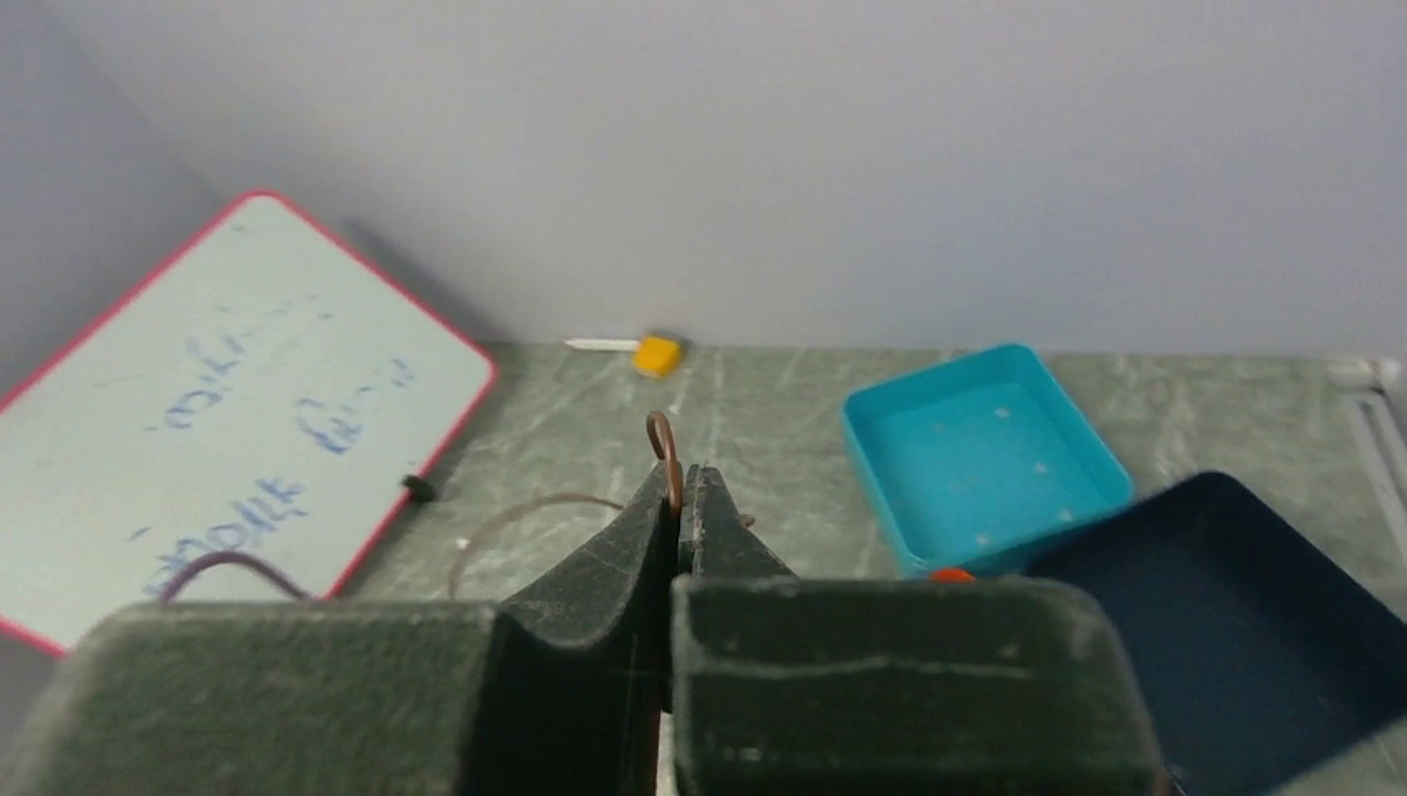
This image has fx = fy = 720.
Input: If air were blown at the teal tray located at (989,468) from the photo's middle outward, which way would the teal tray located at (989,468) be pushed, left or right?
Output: Right.
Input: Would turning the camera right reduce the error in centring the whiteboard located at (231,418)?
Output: No.
